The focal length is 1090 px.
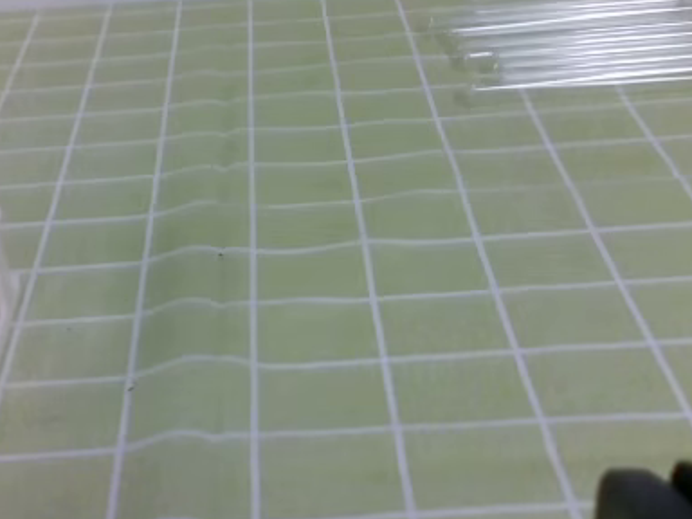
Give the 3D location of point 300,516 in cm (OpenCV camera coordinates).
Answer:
(-1.4, 7.8, 32.8)

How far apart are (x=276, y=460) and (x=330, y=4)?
0.44m

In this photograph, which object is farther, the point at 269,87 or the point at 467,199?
the point at 269,87

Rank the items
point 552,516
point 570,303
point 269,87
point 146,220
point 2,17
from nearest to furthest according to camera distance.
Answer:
point 552,516 < point 570,303 < point 146,220 < point 269,87 < point 2,17

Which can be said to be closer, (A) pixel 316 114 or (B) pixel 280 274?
(B) pixel 280 274

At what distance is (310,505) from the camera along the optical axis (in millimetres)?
332

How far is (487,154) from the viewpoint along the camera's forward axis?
533 millimetres

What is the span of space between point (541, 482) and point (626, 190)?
197 mm

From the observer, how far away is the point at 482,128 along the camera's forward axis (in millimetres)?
557

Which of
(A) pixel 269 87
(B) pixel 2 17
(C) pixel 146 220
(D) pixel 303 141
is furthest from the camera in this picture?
(B) pixel 2 17

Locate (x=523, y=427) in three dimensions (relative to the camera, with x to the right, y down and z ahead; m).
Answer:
(0.058, 0.055, 0.362)

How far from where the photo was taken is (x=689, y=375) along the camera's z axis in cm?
38.5

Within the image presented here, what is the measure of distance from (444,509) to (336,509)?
0.106ft

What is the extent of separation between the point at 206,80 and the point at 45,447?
314 millimetres

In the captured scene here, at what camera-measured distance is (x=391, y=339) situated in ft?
1.33

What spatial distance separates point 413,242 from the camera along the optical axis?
0.47 metres

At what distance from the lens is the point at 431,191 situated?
1.648 feet

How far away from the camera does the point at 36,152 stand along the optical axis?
1.811ft

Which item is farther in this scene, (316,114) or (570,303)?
(316,114)

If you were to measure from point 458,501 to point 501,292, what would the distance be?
0.12 m

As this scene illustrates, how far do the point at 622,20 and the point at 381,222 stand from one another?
0.884 feet

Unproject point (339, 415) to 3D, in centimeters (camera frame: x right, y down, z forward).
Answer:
(-0.2, 5.3, 36.9)

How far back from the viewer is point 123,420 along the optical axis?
36.8 centimetres
